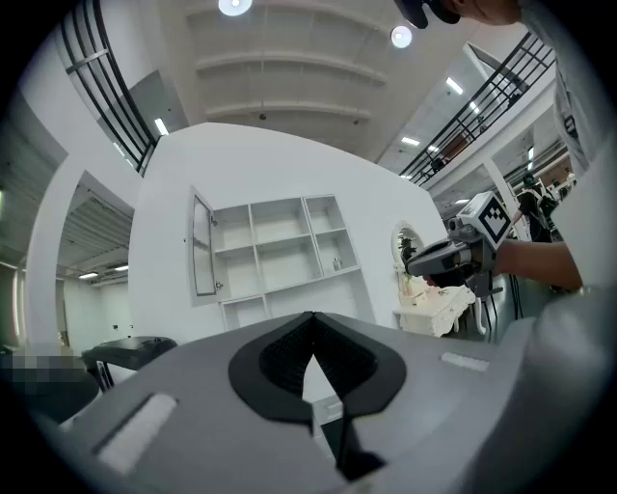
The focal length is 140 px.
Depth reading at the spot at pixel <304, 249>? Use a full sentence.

Along the camera's viewing axis, the spot at pixel <304, 249> is 1.221 m out.

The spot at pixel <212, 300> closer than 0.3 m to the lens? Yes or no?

No.

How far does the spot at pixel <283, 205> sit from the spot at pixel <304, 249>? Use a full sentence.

Taking depth into account, the spot at pixel <304, 249> and the spot at pixel <283, 205> are 0.395 m apart.

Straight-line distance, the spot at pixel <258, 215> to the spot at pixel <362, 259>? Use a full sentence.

Taking depth into account, the spot at pixel <258, 215> and the spot at pixel <362, 259> are 1.013 m apart.

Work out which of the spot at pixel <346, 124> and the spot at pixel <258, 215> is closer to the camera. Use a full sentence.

Between the spot at pixel <346, 124> and the spot at pixel <258, 215>, the one that comes first in depth is the spot at pixel <258, 215>.

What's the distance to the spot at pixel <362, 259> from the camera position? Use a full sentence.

From the lens, the spot at pixel <362, 259> is about 1.316 m away.

